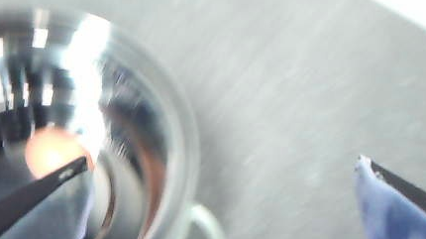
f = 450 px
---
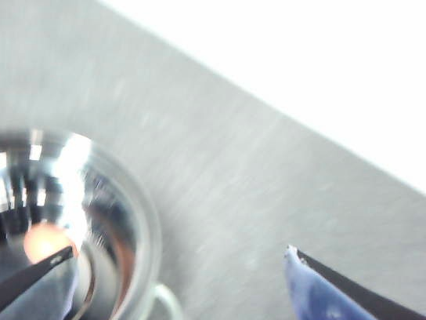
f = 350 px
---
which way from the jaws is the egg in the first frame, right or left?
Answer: Left.
